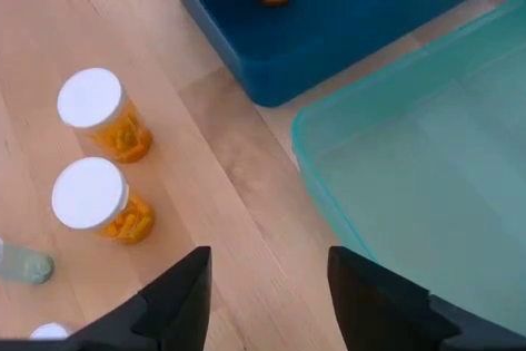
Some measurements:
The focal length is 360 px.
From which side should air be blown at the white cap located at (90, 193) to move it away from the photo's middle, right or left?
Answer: right
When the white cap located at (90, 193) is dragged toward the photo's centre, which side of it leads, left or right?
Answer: right
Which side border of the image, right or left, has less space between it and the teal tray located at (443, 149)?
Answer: right
